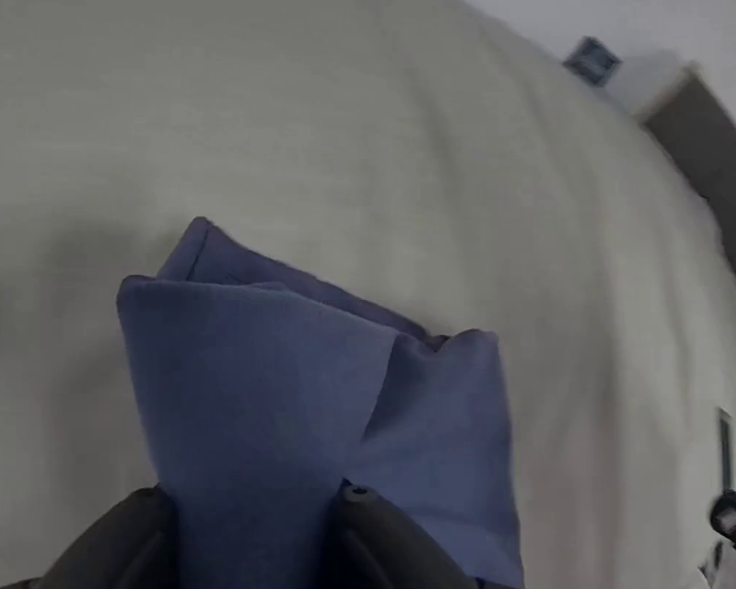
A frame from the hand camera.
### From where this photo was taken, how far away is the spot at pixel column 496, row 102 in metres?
0.498 metres

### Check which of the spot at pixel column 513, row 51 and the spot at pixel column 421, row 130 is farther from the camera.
The spot at pixel column 513, row 51

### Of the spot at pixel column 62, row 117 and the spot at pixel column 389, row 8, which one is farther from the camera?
The spot at pixel column 389, row 8

